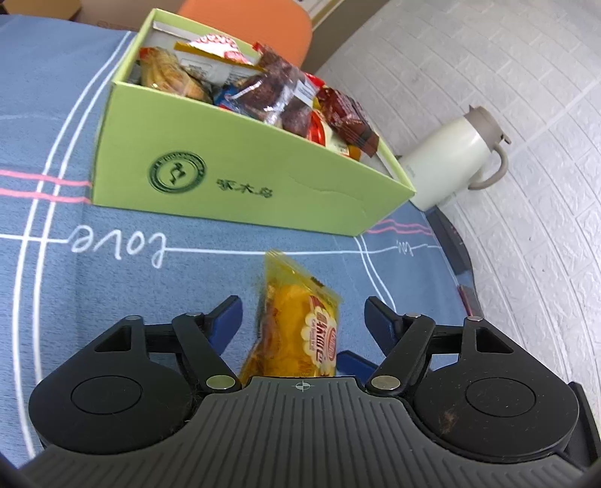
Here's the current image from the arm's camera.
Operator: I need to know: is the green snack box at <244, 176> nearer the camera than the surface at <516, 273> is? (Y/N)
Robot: Y
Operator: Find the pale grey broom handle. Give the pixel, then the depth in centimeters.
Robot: Pale grey broom handle not found
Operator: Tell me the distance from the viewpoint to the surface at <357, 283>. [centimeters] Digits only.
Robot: 28.3
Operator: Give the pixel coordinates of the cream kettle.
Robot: <450, 165>
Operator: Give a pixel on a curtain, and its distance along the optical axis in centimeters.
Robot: No curtain in view
